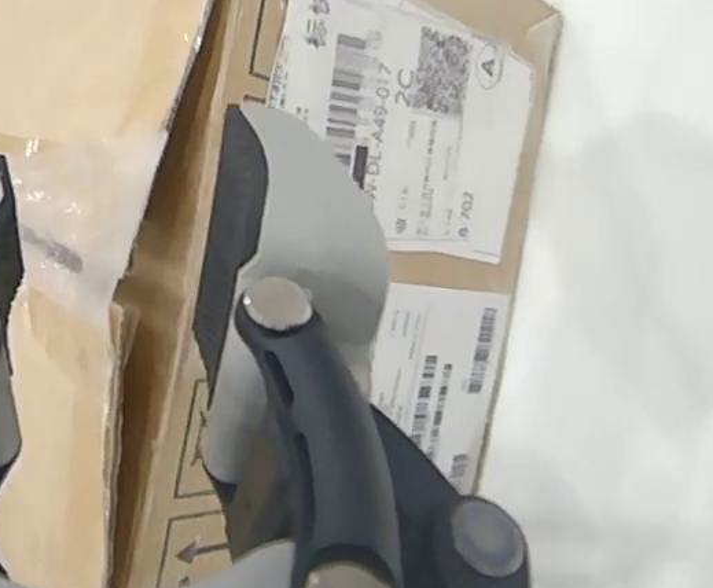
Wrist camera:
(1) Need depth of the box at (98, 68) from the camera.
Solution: 193 mm
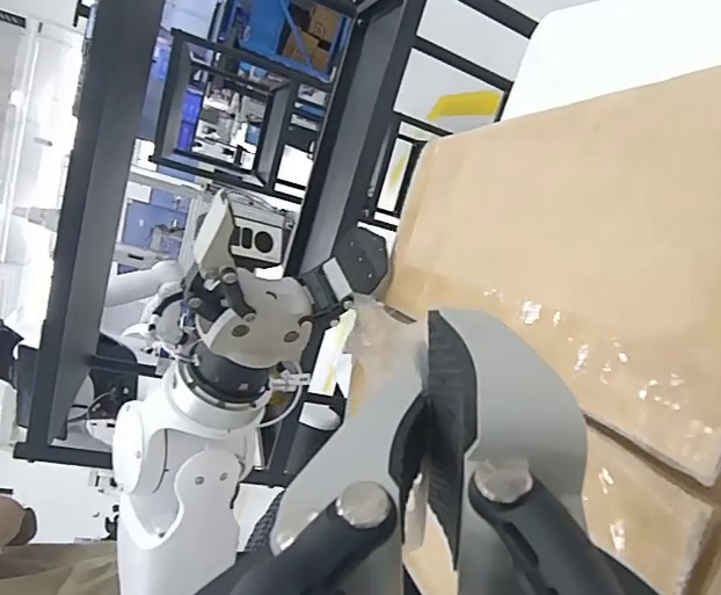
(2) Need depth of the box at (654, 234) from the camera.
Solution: 173 mm
